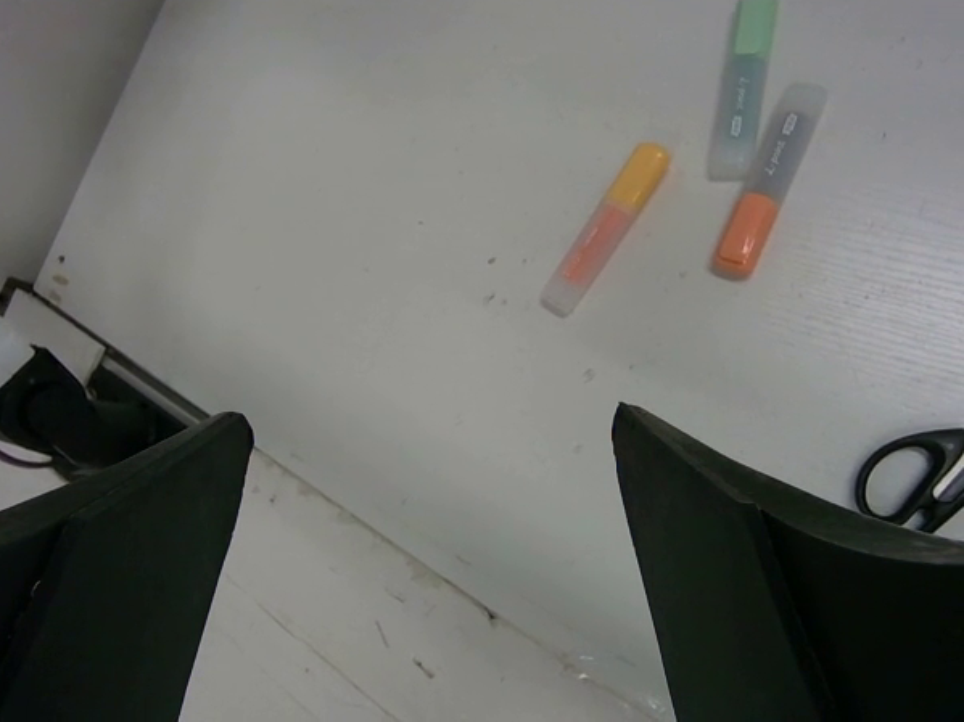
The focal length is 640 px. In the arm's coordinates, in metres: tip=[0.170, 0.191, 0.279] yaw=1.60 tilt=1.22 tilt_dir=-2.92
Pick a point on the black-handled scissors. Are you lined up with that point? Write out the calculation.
Black-handled scissors: at (934, 497)
Going straight down, the gripper lands at: (647, 489)
Error right in the picture ≈ 0.136 m
Error up in the picture ≈ -0.010 m
Picture right, in the arm's axes = (cos(yaw), sin(yaw)) = (cos(1.60), sin(1.60)) = (-0.029, 1.000)
Picture up, in the arm's axes = (-sin(yaw), cos(yaw)) = (-1.000, -0.029)
Move = error right · picture right + error up · picture up = 0.136 · (-0.029, 1.000) + (-0.010) · (-1.000, -0.029) = (0.006, 0.136) m
Goal = tip + move = (0.170, 0.191) + (0.006, 0.136) = (0.176, 0.327) m
Length of the move = √(0.006² + 0.136²) = 0.136 m
Lined up (within 0.02 m)? 0.136 ≥ 0.02, so no
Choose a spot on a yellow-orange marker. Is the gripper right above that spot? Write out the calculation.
Yellow-orange marker: at (647, 166)
Going straight down, the gripper lands at: (647, 489)
Error right in the picture ≈ 0.024 m
Error up in the picture ≈ 0.193 m
Picture right, in the arm's axes = (cos(yaw), sin(yaw)) = (cos(1.60), sin(1.60)) = (-0.029, 1.000)
Picture up, in the arm's axes = (-sin(yaw), cos(yaw)) = (-1.000, -0.029)
Move = error right · picture right + error up · picture up = 0.024 · (-0.029, 1.000) + 0.193 · (-1.000, -0.029) = (-0.194, 0.018) m
Goal = tip + move = (0.170, 0.191) + (-0.194, 0.018) = (-0.024, 0.209) m
Length of the move = √((-0.194)² + 0.018²) = 0.195 m
Lined up (within 0.02 m)? 0.195 ≥ 0.02, so no
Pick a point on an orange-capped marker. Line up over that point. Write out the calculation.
Orange-capped marker: at (800, 106)
Going straight down, the gripper lands at: (647, 489)
Error right in the picture ≈ 0.112 m
Error up in the picture ≈ 0.215 m
Picture right, in the arm's axes = (cos(yaw), sin(yaw)) = (cos(1.60), sin(1.60)) = (-0.029, 1.000)
Picture up, in the arm's axes = (-sin(yaw), cos(yaw)) = (-1.000, -0.029)
Move = error right · picture right + error up · picture up = 0.112 · (-0.029, 1.000) + 0.215 · (-1.000, -0.029) = (-0.218, 0.106) m
Goal = tip + move = (0.170, 0.191) + (-0.218, 0.106) = (-0.048, 0.297) m
Length of the move = √((-0.218)² + 0.106²) = 0.242 m
Already lined up (within 0.02 m)? 0.242 ≥ 0.02, so no
